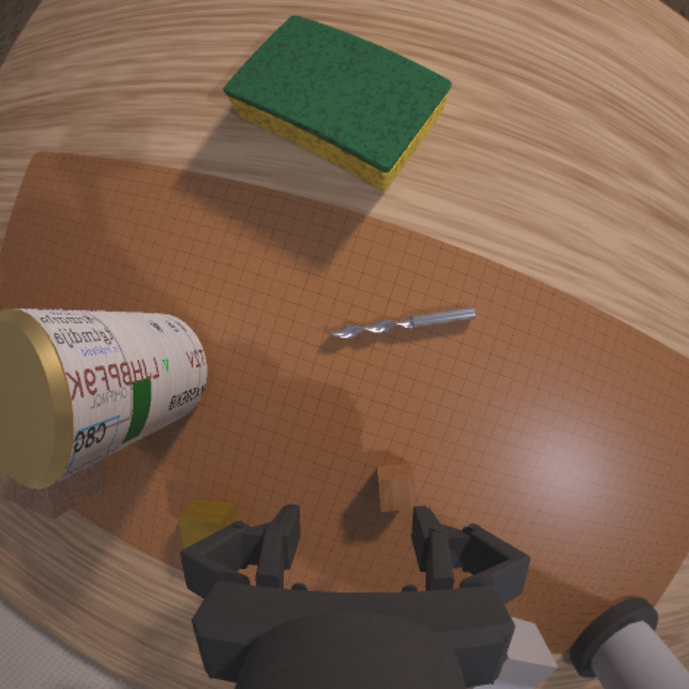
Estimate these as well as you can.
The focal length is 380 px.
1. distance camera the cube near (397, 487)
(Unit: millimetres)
About 190 millimetres
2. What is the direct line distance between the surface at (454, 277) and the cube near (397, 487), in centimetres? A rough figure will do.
About 12 centimetres
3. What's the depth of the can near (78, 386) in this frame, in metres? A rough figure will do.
About 0.10 metres
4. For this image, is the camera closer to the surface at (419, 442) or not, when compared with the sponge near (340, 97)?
No
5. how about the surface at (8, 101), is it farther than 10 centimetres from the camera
Yes
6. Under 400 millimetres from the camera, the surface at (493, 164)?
Yes
